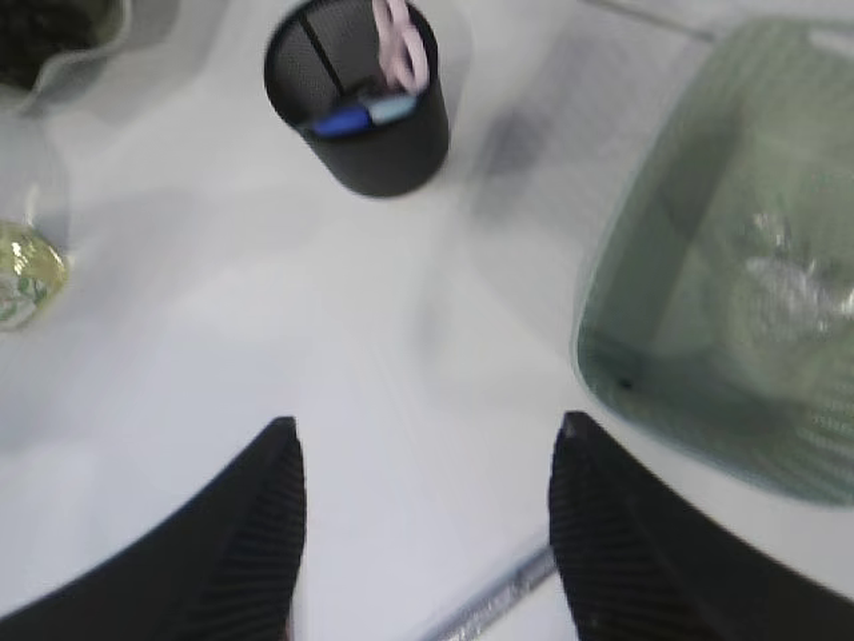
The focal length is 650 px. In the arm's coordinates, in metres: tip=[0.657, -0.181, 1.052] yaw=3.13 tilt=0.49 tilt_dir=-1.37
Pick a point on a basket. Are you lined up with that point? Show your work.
Basket: at (801, 414)
Where the gripper would land: (465, 359)
Offset right in the picture ≈ 0.176 m
Offset up in the picture ≈ -0.029 m
Picture right, in the arm's axes = (cos(yaw), sin(yaw)) = (cos(3.13), sin(3.13)) = (-1.000, 0.012)
Picture up, in the arm's axes = (-sin(yaw), cos(yaw)) = (-0.012, -1.000)
Move = offset right × picture right + offset up × picture up = 0.176 × (-1.000, 0.012) + (-0.029) × (-0.012, -1.000) = (-0.176, 0.031) m
New position = tip + move = (0.657, -0.181) + (-0.176, 0.031) = (0.481, -0.150) m
Distance to move = √((-0.176)² + 0.031²) = 0.179 m
Lined up (within 0.02 m)? 0.179 ≥ 0.02, so no
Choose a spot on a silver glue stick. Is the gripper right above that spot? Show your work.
Silver glue stick: at (494, 601)
Where the gripper would land: (465, 359)
Offset right in the picture ≈ 0.014 m
Offset up in the picture ≈ -0.128 m
Picture right, in the arm's axes = (cos(yaw), sin(yaw)) = (cos(3.13), sin(3.13)) = (-1.000, 0.012)
Picture up, in the arm's axes = (-sin(yaw), cos(yaw)) = (-0.012, -1.000)
Move = offset right × picture right + offset up × picture up = 0.014 × (-1.000, 0.012) + (-0.128) × (-0.012, -1.000) = (-0.012, 0.128) m
New position = tip + move = (0.657, -0.181) + (-0.012, 0.128) = (0.645, -0.053) m
Distance to move = √((-0.012)² + 0.128²) = 0.129 m
Lined up (within 0.02 m)? 0.129 ≥ 0.02, so no
